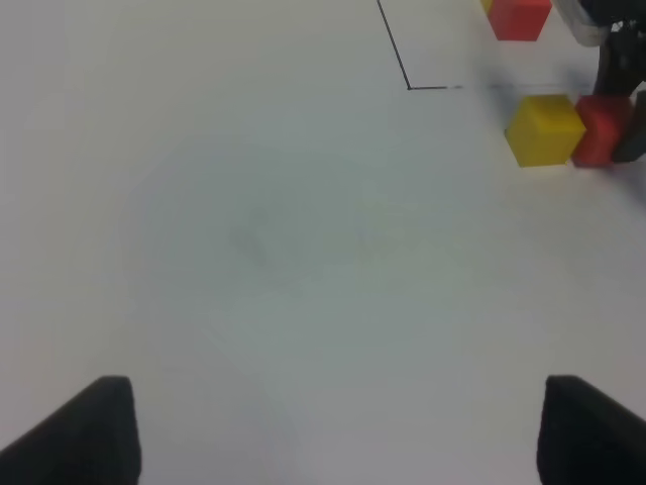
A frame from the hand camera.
1. Does the red cube seen at [604, 115] lie within pixel columns 0 to width / 2?
A) no
B) yes
A) no
2. Suppose a toy car drives from the red cube seen at [604, 115] straight to the photo's right side. Does it have to cross the middle of the photo?
A) no
B) yes
A) no
